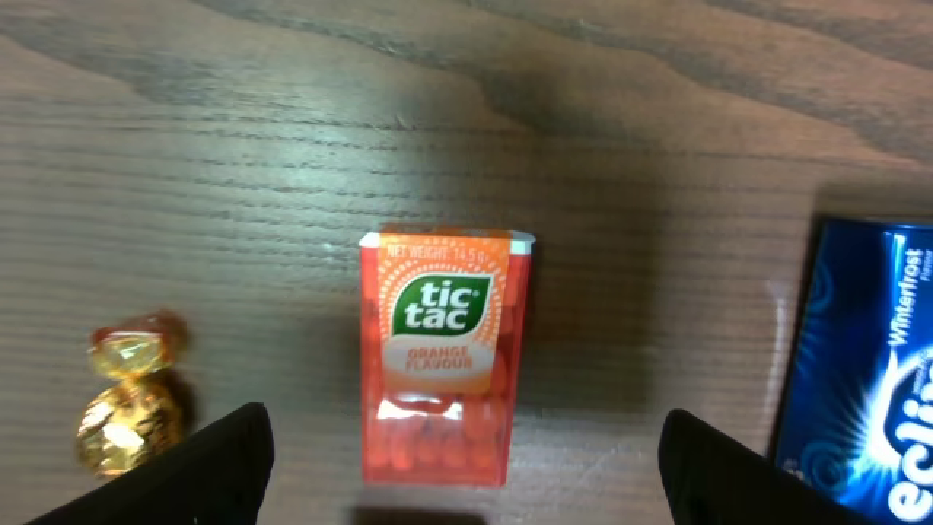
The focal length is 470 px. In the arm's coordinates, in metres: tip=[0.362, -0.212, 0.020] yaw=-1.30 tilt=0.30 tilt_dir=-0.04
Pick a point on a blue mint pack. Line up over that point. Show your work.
Blue mint pack: pixel (862, 363)
Where the gripper would land: (453, 402)
Offset right in the image ≈ 0.098 m
Offset up in the image ≈ 0.010 m
Image right, in the arm's axes = (cos(yaw), sin(yaw)) = (cos(-1.30), sin(-1.30)) = (0.267, -0.964)
Image up, in the arm's axes = (-sin(yaw), cos(yaw)) = (0.964, 0.267)
Move = offset right * image right + offset up * image up = 0.098 * (0.267, -0.964) + 0.010 * (0.964, 0.267) = (0.036, -0.092) m
Goal = tip + move = (0.362, -0.212) + (0.036, -0.092) = (0.398, -0.304) m
Length of the move = sqrt(0.036^2 + (-0.092)^2) = 0.099 m
Lined up before the move (within 0.02 m)? 0.099 >= 0.02, so no
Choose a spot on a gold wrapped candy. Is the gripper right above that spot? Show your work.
Gold wrapped candy: pixel (134, 409)
Where the gripper would land: (453, 402)
Offset right in the image ≈ -0.076 m
Offset up in the image ≈ -0.003 m
Image right, in the arm's axes = (cos(yaw), sin(yaw)) = (cos(-1.30), sin(-1.30)) = (0.267, -0.964)
Image up, in the arm's axes = (-sin(yaw), cos(yaw)) = (0.964, 0.267)
Move = offset right * image right + offset up * image up = -0.076 * (0.267, -0.964) + (-0.003) * (0.964, 0.267) = (-0.023, 0.072) m
Goal = tip + move = (0.362, -0.212) + (-0.023, 0.072) = (0.339, -0.140) m
Length of the move = sqrt((-0.023)^2 + 0.072^2) = 0.076 m
Lined up (within 0.02 m)? 0.076 >= 0.02, so no
